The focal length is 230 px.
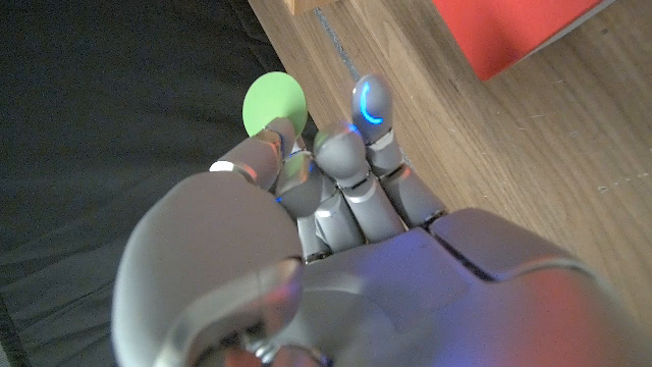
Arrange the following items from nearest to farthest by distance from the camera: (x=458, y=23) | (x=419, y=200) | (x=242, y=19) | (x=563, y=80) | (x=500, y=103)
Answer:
(x=419, y=200) < (x=458, y=23) < (x=563, y=80) < (x=500, y=103) < (x=242, y=19)

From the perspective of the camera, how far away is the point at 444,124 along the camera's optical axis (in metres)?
0.274

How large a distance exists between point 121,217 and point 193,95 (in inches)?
12.83

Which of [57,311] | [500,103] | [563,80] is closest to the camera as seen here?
[563,80]

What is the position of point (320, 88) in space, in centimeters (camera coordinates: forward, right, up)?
(50.5, -0.1, 20.7)

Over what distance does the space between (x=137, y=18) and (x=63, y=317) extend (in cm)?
69.2

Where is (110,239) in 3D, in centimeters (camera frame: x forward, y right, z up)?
(52.8, -49.1, -10.6)

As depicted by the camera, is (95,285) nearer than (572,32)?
No

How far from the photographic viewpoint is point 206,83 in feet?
2.005

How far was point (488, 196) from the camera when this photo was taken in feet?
0.884

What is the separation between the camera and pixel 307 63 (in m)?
0.504

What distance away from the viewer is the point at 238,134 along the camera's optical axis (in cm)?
60.6

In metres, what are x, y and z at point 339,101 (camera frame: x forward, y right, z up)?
(0.462, 0.038, 0.165)

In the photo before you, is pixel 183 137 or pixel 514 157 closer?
pixel 514 157

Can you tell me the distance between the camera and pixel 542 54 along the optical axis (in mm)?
170

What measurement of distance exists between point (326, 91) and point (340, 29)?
0.141 metres

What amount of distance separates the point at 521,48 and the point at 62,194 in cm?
81.2

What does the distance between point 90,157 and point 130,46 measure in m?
0.284

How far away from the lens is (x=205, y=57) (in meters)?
0.621

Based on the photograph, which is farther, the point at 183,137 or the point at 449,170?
the point at 183,137

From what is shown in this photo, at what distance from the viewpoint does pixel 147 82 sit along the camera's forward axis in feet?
1.925

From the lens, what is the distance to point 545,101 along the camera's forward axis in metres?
0.181

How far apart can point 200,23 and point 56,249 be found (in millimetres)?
618
